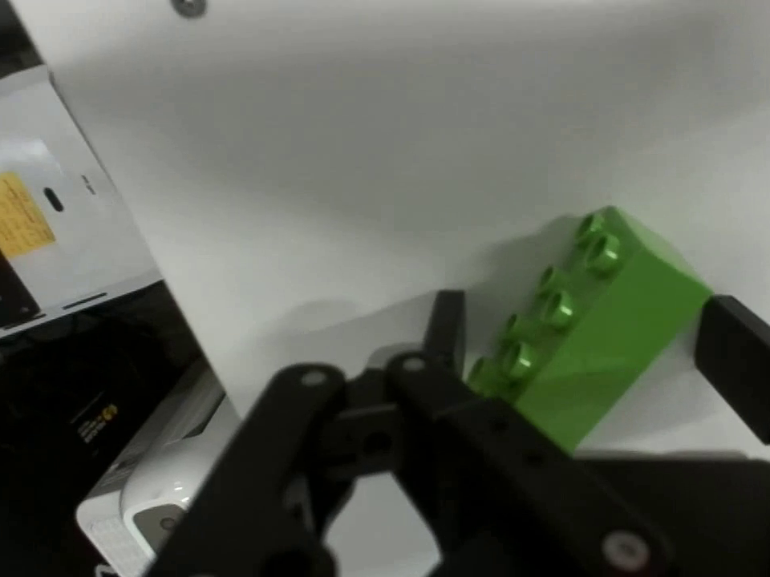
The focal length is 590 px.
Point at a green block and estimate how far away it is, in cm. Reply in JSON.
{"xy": [608, 337], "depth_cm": 13.1}
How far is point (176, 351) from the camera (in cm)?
92.2
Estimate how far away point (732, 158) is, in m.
0.140
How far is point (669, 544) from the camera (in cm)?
7.5
